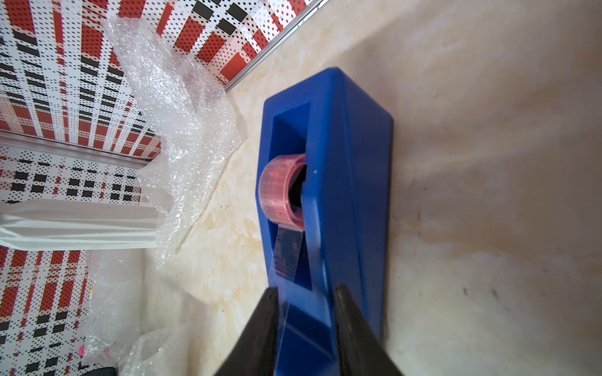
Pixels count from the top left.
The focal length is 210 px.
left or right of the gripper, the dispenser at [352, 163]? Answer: right
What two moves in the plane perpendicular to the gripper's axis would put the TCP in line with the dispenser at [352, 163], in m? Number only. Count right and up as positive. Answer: 0.024, 0.050
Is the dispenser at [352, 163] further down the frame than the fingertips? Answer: no
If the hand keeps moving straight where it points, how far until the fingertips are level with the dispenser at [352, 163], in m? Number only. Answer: 0.037
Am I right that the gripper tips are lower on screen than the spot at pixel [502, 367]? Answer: no
